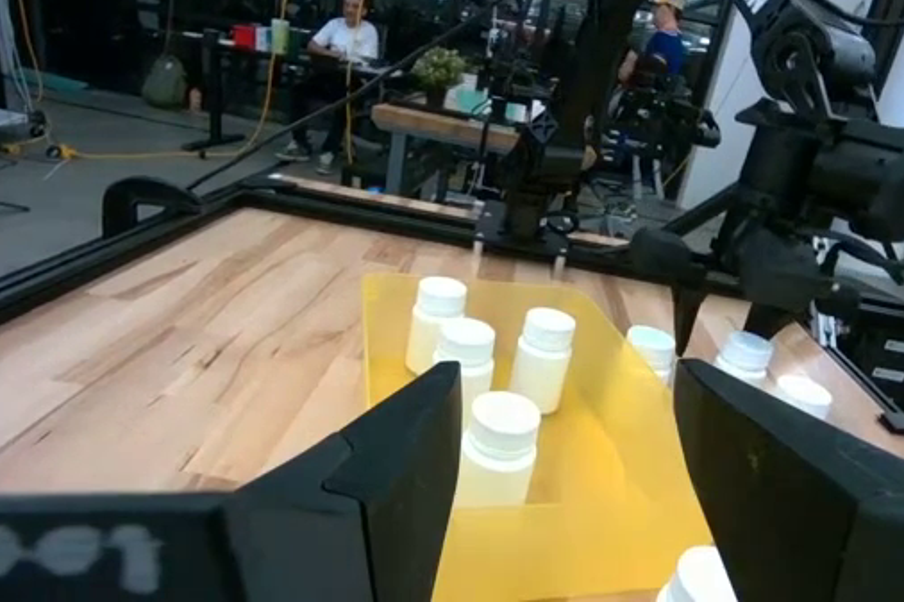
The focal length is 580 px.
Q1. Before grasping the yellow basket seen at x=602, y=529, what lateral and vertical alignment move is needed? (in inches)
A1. Right: 1.0 in and down: 5.4 in.

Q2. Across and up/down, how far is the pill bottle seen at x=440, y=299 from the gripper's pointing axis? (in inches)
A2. Left: 2.8 in and down: 3.8 in.

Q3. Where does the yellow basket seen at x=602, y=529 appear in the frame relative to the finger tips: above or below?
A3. Below.

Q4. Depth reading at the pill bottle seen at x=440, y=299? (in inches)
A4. Approx. 16.7 in.

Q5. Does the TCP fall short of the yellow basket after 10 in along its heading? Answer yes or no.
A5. No.

